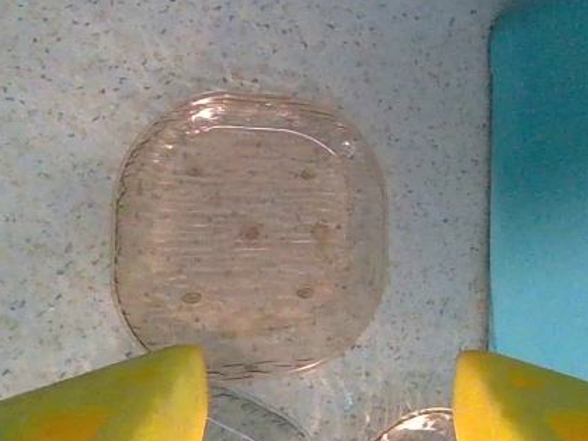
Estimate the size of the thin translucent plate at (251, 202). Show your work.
Actual span ≈ 15.2 cm
Edge pixels: (250, 94), (250, 377)
Span in the image = 377 - 94 = 283 px
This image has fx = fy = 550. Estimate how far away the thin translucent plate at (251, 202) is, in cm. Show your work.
Depth = focal length · actual span / span in the image = 550 · 15.2 / 283 = 29.5 cm
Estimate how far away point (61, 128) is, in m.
0.26
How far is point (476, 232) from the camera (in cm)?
35.3
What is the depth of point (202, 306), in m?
0.28
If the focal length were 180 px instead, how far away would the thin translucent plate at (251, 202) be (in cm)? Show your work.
Depth = focal length · actual span / span in the image = 180 · 15.2 / 283 = 9.7 cm
